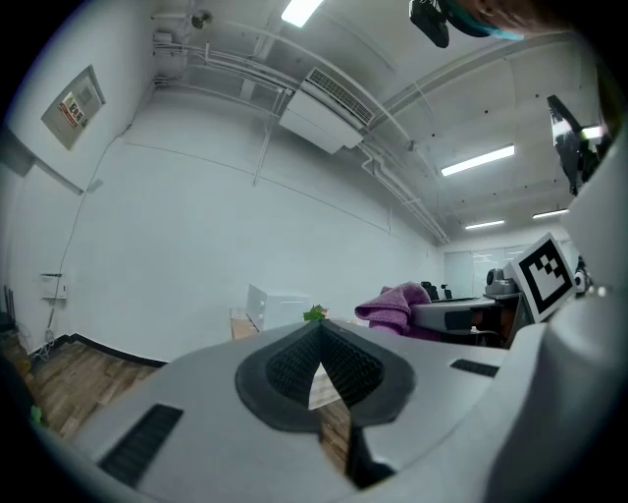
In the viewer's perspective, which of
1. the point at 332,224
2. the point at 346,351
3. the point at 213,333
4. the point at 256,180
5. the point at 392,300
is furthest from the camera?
the point at 332,224

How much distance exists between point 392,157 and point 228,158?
2.489 metres

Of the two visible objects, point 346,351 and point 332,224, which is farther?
point 332,224

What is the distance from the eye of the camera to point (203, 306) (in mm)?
1124

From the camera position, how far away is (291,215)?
170.7 centimetres

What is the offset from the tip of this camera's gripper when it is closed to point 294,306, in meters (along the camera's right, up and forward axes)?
(-0.134, -0.295, 0.748)

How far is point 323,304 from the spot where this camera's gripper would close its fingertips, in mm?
1836

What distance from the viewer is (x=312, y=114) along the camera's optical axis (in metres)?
1.347

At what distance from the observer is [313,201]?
6.214 feet

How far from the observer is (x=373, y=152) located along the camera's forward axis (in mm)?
1835

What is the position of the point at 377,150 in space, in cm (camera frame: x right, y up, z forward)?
(91.6, 145.6, 188.0)

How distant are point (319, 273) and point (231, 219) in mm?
1178

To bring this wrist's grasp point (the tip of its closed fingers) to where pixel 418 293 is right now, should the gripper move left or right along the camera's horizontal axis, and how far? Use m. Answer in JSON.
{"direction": "right", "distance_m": 0.117}

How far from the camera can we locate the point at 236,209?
1374mm

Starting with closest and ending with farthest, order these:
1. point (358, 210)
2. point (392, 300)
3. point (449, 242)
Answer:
point (392, 300), point (358, 210), point (449, 242)

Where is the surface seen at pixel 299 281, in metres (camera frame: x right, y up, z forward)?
(-0.184, -0.382, 1.680)

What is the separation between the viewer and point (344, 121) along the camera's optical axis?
4.645 ft

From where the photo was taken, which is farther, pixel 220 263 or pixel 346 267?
pixel 346 267

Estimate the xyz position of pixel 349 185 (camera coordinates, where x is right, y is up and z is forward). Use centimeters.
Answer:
(56.8, 105.7, 232.5)

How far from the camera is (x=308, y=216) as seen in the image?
183.0cm

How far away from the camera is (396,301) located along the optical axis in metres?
0.143

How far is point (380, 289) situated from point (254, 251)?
2209 millimetres

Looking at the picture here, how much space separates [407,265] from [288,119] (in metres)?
3.683

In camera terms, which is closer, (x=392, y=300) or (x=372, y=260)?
(x=392, y=300)

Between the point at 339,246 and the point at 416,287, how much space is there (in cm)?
191.6

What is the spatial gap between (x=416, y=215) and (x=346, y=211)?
216.3 centimetres

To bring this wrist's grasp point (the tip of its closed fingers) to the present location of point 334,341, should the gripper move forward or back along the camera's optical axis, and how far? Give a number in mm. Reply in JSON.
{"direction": "back", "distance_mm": 28}
